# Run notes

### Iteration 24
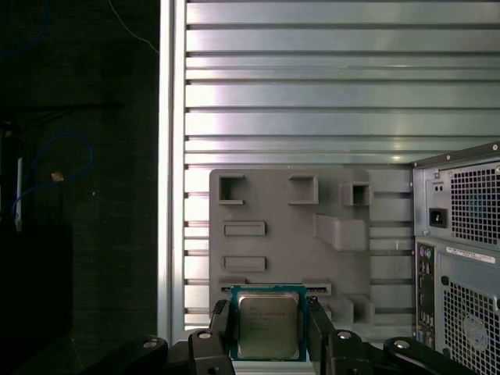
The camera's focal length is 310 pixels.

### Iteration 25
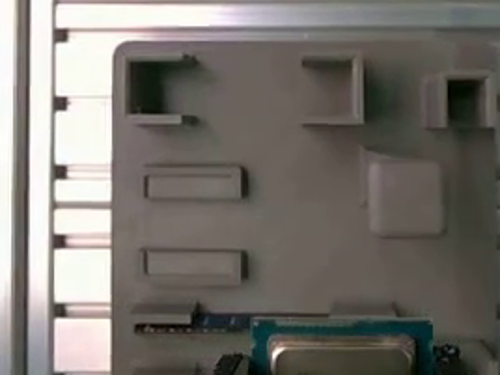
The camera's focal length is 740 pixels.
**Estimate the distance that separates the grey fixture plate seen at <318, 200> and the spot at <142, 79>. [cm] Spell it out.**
Twelve centimetres

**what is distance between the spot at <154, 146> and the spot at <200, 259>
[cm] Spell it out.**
Seven centimetres

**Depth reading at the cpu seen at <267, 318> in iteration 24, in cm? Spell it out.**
Fourteen centimetres

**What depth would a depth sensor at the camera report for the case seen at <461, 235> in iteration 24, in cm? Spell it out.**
Thirty-five centimetres

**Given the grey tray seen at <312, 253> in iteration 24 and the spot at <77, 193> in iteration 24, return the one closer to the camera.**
The grey tray seen at <312, 253> in iteration 24

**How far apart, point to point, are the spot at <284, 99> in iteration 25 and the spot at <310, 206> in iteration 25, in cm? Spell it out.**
Six centimetres

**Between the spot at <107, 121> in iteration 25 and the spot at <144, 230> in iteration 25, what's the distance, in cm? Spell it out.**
Seven centimetres

